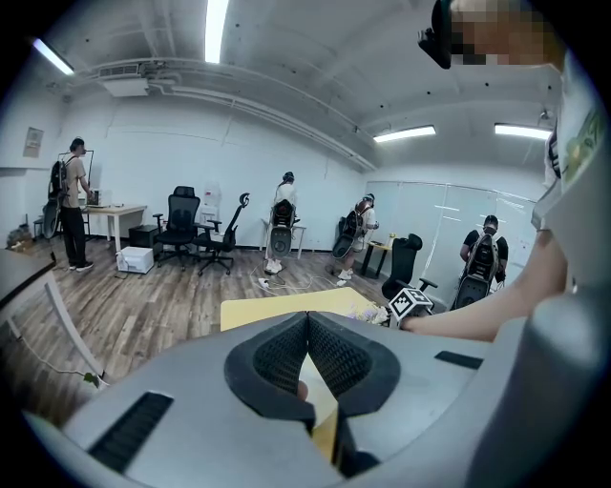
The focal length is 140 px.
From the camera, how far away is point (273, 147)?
3127mm

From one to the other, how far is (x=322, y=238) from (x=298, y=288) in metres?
2.592

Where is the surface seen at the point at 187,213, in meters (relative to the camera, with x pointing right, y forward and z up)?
(-2.124, 2.075, 0.497)

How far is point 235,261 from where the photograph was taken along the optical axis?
8.625ft

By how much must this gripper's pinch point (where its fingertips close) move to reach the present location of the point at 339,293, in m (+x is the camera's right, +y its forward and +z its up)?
(0.158, 0.636, -0.223)

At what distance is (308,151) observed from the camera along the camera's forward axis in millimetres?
3635

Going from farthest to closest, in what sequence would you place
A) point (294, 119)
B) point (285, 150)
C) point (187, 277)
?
1. point (285, 150)
2. point (294, 119)
3. point (187, 277)

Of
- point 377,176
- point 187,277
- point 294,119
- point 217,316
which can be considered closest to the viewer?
point 217,316

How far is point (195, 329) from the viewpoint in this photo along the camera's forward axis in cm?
105.2

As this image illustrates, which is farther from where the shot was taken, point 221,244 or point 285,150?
point 285,150

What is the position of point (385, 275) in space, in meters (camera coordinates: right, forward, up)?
(2.118, 3.674, -0.938)

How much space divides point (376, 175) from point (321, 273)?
12.151ft

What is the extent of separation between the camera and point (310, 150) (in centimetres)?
365.3

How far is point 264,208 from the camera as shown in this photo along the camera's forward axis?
11.301 ft

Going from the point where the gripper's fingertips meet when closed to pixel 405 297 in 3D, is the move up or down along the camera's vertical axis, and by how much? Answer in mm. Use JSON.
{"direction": "down", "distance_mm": 100}

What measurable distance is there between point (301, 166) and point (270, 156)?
868 mm

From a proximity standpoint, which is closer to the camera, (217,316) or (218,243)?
(217,316)

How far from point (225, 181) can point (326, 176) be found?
2808 mm

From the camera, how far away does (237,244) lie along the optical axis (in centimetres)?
332.5

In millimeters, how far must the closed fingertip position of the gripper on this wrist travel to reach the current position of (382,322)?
390

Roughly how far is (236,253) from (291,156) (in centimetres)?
279.0

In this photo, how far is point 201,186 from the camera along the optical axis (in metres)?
2.555

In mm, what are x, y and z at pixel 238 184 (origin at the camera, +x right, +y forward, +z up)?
(-1601, 2959, 1318)

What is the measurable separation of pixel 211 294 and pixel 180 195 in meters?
1.809

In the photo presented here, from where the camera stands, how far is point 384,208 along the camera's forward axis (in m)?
4.064

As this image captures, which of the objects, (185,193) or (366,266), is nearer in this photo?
(185,193)

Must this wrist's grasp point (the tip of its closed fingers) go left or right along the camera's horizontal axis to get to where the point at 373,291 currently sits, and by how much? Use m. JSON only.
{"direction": "right", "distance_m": 1.306}
